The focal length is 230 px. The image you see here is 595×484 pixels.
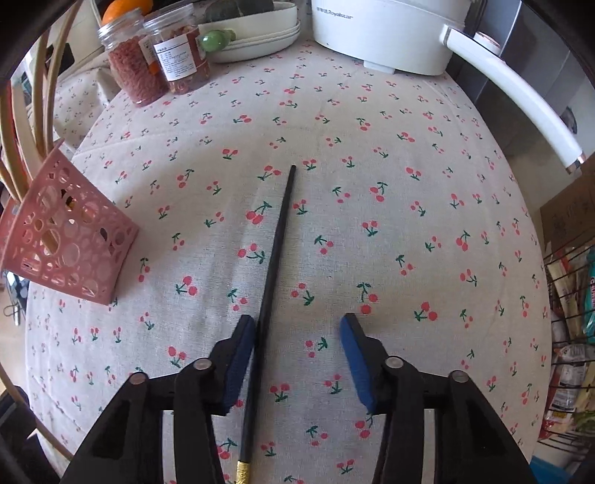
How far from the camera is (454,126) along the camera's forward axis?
0.598 ft

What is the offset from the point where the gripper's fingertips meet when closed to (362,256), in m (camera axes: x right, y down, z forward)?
(0.038, -0.040, 0.008)

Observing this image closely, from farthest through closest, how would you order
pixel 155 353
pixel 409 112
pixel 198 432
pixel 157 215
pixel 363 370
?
pixel 409 112 → pixel 157 215 → pixel 155 353 → pixel 363 370 → pixel 198 432

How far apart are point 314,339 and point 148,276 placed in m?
0.118

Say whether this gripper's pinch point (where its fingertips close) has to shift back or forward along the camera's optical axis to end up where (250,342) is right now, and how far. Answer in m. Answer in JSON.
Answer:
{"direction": "back", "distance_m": 0.021}

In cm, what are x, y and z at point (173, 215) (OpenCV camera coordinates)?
(-9.2, -3.4, 14.8)

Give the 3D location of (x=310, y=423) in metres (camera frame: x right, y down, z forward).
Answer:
(0.006, 0.091, 0.107)

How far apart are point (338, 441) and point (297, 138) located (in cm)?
21.7

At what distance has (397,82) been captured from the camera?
0.204 metres

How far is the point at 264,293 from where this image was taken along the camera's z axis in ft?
0.428

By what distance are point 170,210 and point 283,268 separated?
98 mm

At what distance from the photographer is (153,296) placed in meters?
0.130

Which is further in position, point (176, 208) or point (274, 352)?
point (176, 208)

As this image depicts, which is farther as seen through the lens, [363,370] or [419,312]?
[419,312]

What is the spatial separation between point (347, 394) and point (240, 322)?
0.072 meters

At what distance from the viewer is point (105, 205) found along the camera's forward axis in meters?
0.106

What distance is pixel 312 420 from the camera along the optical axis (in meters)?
0.107

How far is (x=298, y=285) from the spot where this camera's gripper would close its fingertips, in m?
0.023

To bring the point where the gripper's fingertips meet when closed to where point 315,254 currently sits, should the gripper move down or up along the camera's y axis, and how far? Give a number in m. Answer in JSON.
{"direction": "up", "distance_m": 0.041}

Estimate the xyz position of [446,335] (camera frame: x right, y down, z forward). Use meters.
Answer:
(0.095, 0.047, 0.120)

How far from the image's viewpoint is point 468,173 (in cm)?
16.1

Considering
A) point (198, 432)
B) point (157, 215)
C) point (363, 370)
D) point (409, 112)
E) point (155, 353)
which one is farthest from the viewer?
point (409, 112)

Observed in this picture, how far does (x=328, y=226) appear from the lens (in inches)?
5.66

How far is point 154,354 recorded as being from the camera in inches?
4.65

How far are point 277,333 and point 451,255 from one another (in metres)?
0.129

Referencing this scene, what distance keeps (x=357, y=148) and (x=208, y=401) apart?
0.190 m

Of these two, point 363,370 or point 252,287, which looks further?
point 252,287
